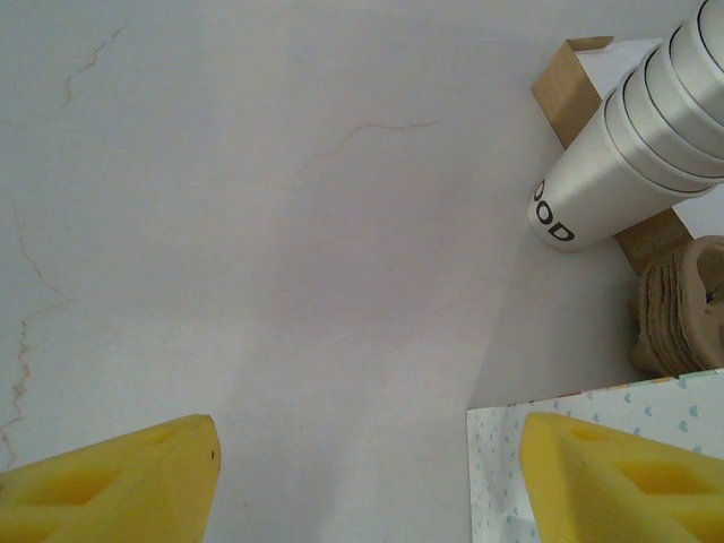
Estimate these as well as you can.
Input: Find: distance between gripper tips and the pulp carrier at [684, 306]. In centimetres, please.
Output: about 27.0 centimetres
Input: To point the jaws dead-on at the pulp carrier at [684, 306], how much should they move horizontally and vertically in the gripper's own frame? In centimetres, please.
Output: right 19.8 centimetres and down 6.7 centimetres
